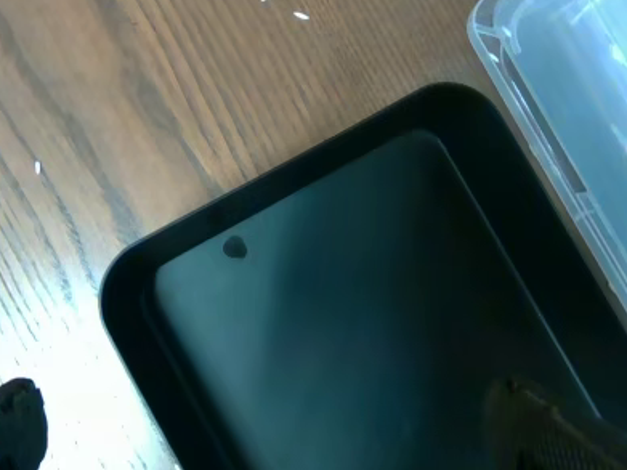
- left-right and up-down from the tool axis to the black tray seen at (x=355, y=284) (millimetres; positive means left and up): (-46, -67)
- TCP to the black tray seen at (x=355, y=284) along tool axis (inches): 5.7
